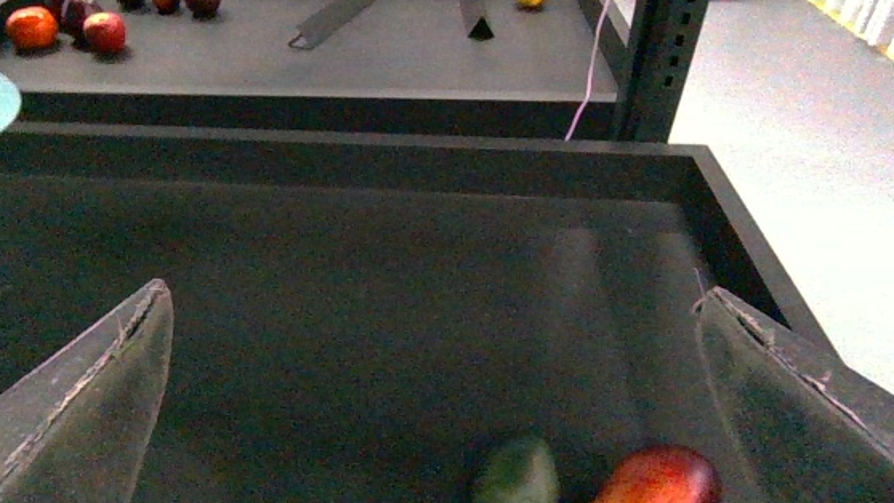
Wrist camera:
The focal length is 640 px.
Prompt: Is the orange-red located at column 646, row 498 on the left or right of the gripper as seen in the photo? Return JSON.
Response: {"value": "right"}

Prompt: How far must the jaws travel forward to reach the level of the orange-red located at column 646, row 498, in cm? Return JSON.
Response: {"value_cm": 17.6}

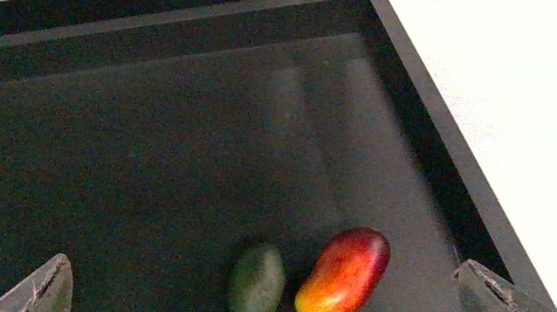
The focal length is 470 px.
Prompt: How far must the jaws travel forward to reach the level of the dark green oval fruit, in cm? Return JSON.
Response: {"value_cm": 24.6}

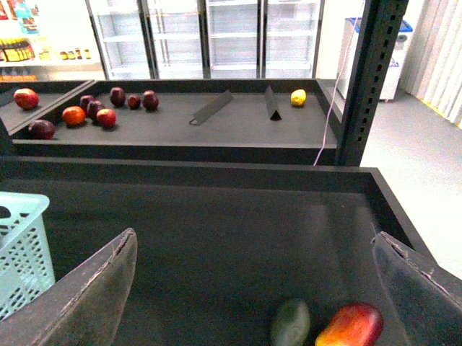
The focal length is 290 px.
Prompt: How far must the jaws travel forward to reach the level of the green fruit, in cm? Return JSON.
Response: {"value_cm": 18.6}

